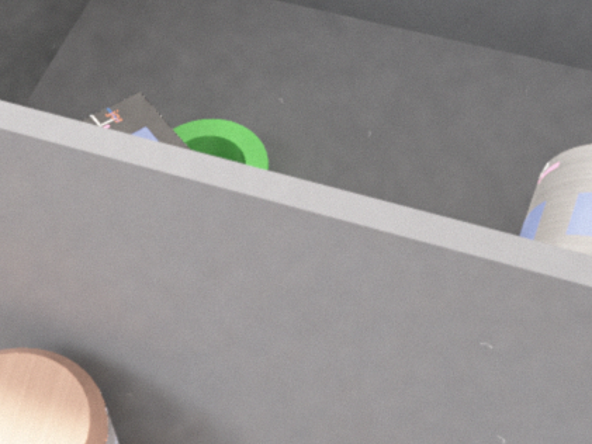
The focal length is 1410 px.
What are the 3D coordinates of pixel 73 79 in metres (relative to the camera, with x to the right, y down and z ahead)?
(-0.098, -0.063, 0.621)

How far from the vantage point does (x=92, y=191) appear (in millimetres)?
329

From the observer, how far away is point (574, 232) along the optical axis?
0.481 m

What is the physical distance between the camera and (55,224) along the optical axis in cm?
34.8

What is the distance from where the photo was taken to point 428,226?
29.8 centimetres

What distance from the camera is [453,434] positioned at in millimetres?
360

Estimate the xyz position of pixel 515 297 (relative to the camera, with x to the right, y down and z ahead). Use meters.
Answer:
(0.046, 0.016, 0.300)

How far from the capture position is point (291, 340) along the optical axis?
1.152 feet

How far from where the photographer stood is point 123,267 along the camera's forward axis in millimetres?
353

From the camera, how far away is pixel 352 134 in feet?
1.947

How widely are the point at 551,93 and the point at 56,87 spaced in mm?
214

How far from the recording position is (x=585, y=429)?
0.334 m

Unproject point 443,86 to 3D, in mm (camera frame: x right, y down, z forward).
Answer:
(63, -58, 606)

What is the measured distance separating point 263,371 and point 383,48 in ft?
0.919
